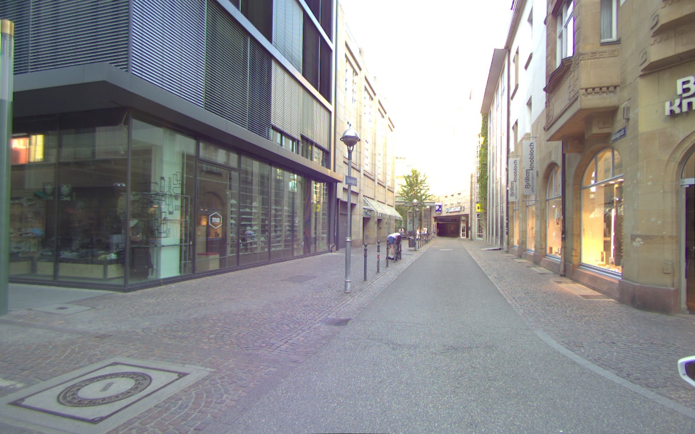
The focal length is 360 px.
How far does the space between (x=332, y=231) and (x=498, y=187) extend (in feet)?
41.9

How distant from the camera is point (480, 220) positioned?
41.0m

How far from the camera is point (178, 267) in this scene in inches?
368

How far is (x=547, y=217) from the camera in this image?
45.9 ft

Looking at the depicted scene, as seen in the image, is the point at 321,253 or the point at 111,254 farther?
the point at 321,253

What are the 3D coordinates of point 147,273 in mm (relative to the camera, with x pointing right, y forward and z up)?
(-5117, 9001, -1305)

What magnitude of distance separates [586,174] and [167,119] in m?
11.4

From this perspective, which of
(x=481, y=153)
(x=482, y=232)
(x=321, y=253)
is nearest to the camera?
(x=321, y=253)

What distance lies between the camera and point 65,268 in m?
8.62

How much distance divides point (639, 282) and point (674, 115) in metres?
2.87

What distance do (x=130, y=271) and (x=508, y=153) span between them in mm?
19986

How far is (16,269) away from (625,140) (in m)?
14.0

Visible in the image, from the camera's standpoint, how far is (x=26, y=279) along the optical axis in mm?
8261

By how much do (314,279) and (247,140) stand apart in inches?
181

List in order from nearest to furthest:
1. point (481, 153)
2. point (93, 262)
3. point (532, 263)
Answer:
point (93, 262) < point (532, 263) < point (481, 153)

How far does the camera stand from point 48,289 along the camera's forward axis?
24.0 ft

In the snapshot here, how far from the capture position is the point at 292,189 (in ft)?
55.3

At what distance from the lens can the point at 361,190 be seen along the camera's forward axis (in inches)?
1106

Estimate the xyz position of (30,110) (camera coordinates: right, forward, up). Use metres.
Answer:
(-7.22, 8.06, 2.38)

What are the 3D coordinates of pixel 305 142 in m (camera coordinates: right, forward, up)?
(-2.11, 16.74, 3.50)

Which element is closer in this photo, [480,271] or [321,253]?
[480,271]

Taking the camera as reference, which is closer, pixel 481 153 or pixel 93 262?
pixel 93 262

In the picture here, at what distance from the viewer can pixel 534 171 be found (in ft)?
47.7
